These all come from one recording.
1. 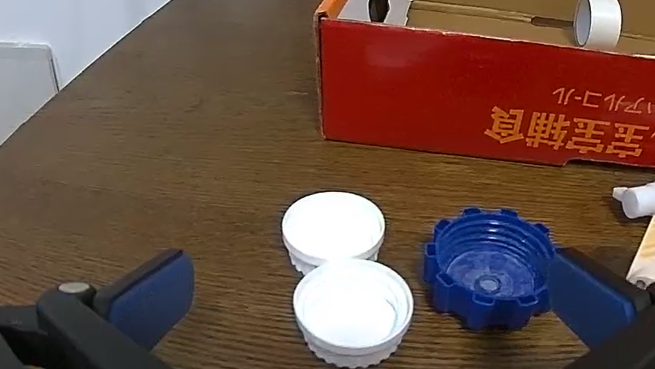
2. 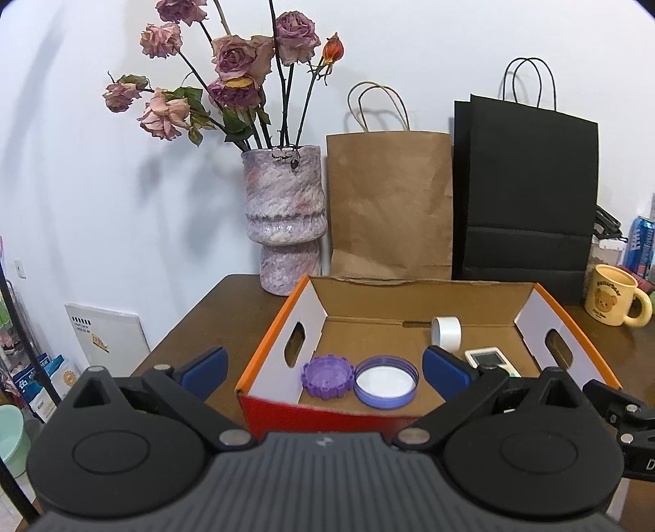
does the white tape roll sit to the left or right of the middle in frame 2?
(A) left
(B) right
B
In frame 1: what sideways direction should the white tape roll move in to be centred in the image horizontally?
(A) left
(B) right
A
